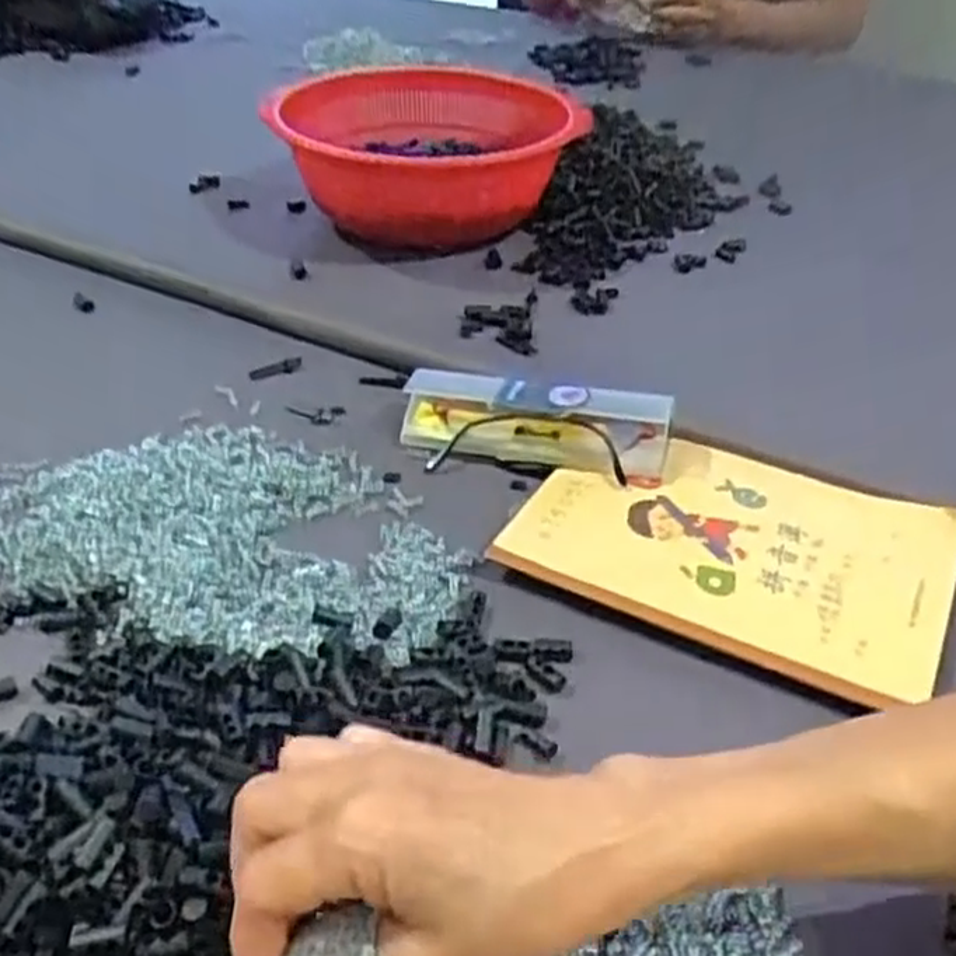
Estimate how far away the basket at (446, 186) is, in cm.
76.6
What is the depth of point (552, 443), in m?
0.526
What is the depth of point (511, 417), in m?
0.526
